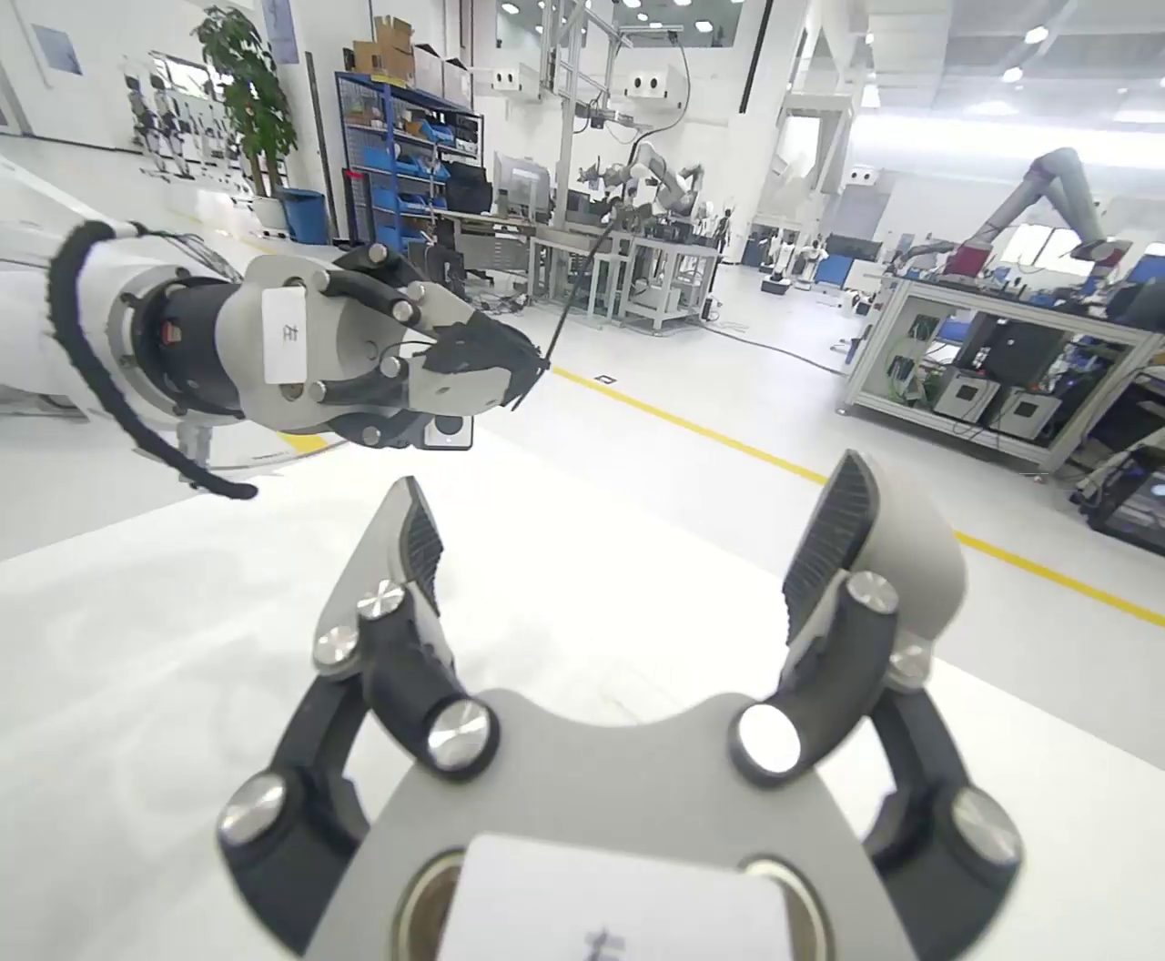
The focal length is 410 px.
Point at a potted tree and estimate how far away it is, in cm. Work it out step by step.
Location: (248, 93)
Opposite edges: (223, 108), (280, 86)
Apparent size = sqrt((280 - 223)^2 + (108 - 86)^2) = 61 px
Physical size: about 55.4 cm
Distance from the camera = focal length * physical size / apparent size = 410 * 55.4 / 61 = 372.4 cm
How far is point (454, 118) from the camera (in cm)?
425.3
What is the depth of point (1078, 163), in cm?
223.1
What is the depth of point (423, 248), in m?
3.564
